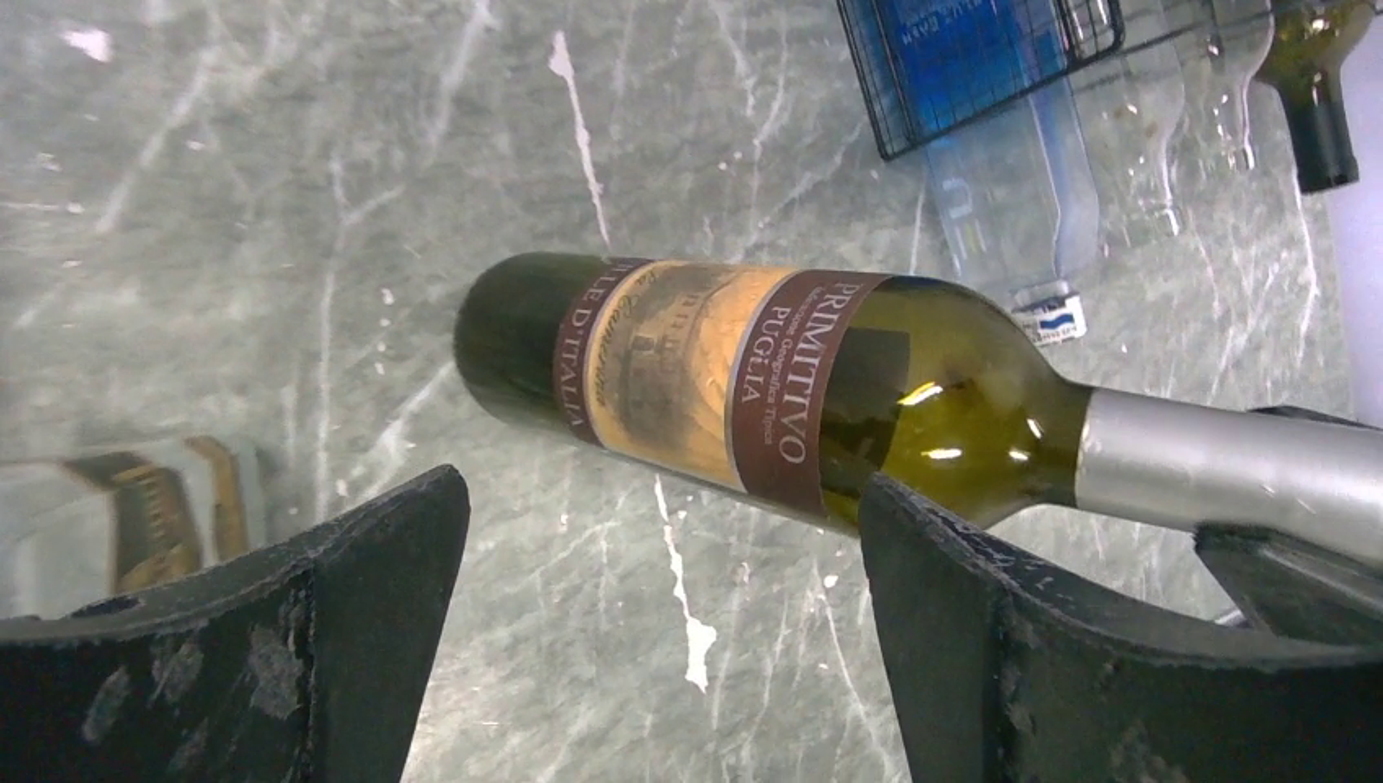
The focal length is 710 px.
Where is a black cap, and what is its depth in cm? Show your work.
Pixel: (1328, 167)
Edge pixels: (1314, 103), (1330, 188)
Apparent size = √((1330 - 1314)² + (188 - 103)²) = 86 px
Physical size ≈ 5.7 cm
Distance = focal length × physical size / apparent size = 710 × 5.7 / 86 = 47.1 cm
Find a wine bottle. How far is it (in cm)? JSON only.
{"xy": [775, 382], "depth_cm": 17.7}
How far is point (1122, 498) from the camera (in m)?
0.15
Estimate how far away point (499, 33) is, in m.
0.32
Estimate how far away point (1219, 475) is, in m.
0.14
